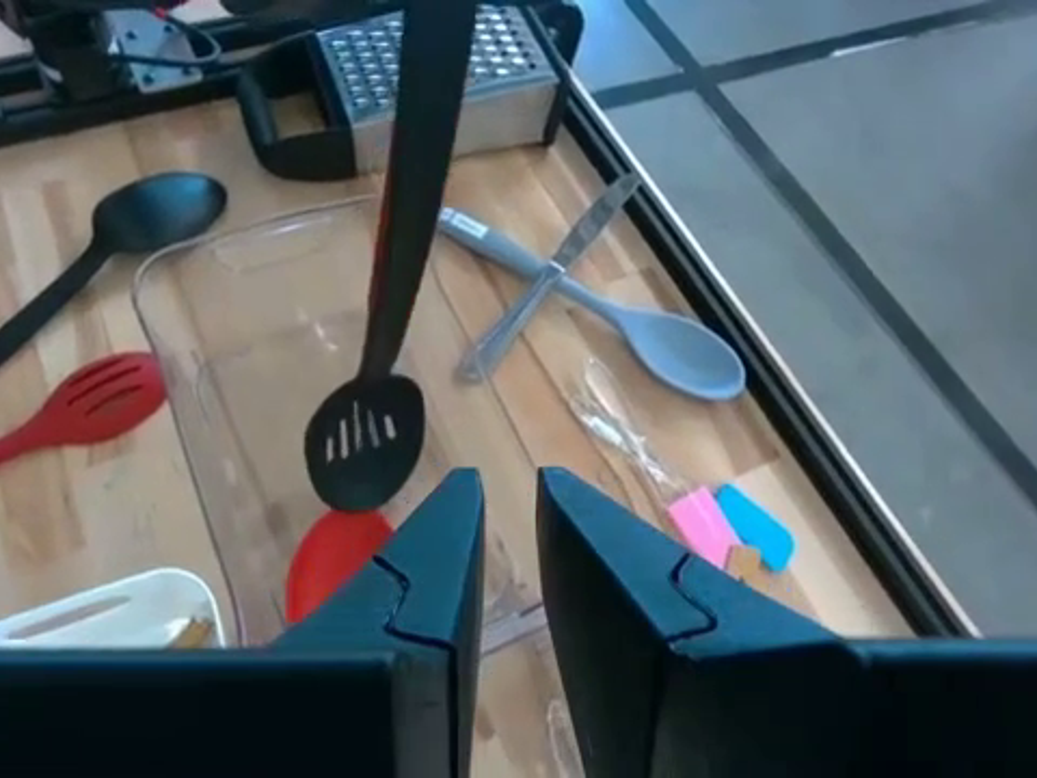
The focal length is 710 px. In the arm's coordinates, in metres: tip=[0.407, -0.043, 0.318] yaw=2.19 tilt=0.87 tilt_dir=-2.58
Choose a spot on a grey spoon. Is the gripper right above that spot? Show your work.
Grey spoon: at (681, 349)
Where the gripper would land: (435, 698)
Gap right in the picture ≈ 0.172 m
Gap up in the picture ≈ 0.231 m
Picture right, in the arm's axes = (cos(yaw), sin(yaw)) = (cos(2.19), sin(2.19)) = (-0.580, 0.814)
Picture up, in the arm's axes = (-sin(yaw), cos(yaw)) = (-0.814, -0.580)
Move = gap right × picture right + gap up × picture up = 0.172 × (-0.580, 0.814) + 0.231 × (-0.814, -0.580) = (-0.288, 0.006) m
Goal = tip + move = (0.407, -0.043) + (-0.288, 0.006) = (0.119, -0.037) m
Length of the move = √((-0.288)² + 0.006²) = 0.288 m
Lined up (within 0.02 m)? 0.288 ≥ 0.02, so no
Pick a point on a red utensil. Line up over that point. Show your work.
Red utensil: at (109, 396)
Where the gripper would land: (435, 698)
Gap right in the picture ≈ -0.210 m
Gap up in the picture ≈ 0.171 m
Picture right, in the arm's axes = (cos(yaw), sin(yaw)) = (cos(2.19), sin(2.19)) = (-0.580, 0.814)
Picture up, in the arm's axes = (-sin(yaw), cos(yaw)) = (-0.814, -0.580)
Move = gap right × picture right + gap up × picture up = -0.210 × (-0.580, 0.814) + 0.171 × (-0.814, -0.580) = (-0.017, -0.270) m
Goal = tip + move = (0.407, -0.043) + (-0.017, -0.270) = (0.390, -0.313) m
Length of the move = √((-0.017)² + (-0.270)²) = 0.271 m
Lined up before moving (within 0.02 m)? 0.271 ≥ 0.02, so no
